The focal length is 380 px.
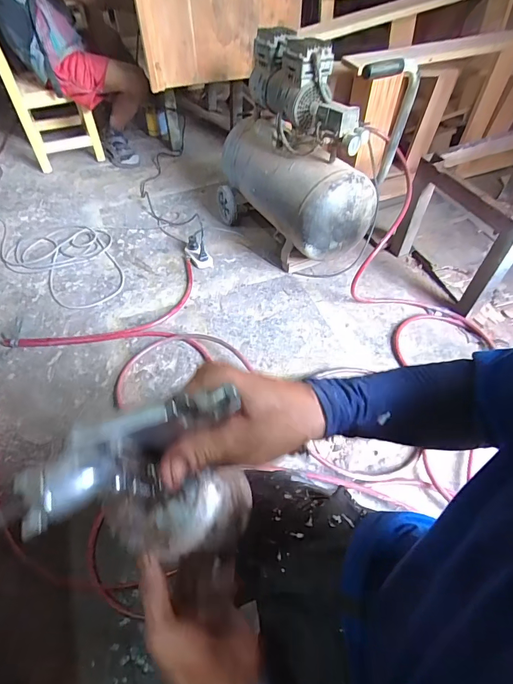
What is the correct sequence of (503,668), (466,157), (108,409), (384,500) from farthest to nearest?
(466,157), (108,409), (384,500), (503,668)

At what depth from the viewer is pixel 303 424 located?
27.2 centimetres

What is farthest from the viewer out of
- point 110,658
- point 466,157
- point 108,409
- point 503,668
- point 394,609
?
point 466,157

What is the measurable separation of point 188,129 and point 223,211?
31.25 inches

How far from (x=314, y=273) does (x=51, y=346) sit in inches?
34.09

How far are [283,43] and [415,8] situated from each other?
0.761 metres

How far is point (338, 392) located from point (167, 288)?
1048 millimetres

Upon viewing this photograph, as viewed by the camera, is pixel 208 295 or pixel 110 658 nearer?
pixel 110 658

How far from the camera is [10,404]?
978mm

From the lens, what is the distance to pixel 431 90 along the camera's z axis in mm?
1568

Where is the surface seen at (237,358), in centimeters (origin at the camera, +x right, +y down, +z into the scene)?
(-5.1, 4.6, 105.0)

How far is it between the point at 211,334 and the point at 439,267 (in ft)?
2.842

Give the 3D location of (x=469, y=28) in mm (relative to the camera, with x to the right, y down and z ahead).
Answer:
(1168, -1720, 2072)

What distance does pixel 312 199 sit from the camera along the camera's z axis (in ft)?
3.491

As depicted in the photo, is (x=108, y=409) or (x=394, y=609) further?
(x=108, y=409)

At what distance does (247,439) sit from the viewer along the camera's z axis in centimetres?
25.7

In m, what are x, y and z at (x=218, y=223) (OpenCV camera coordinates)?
(-0.151, -0.470, 1.490)

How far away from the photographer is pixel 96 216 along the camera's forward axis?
154.4 cm

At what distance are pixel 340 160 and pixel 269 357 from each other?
619 millimetres

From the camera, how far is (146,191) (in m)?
1.668

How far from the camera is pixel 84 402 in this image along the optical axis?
3.192 feet

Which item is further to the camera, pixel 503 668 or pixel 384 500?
pixel 384 500

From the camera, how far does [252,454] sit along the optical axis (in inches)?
10.17
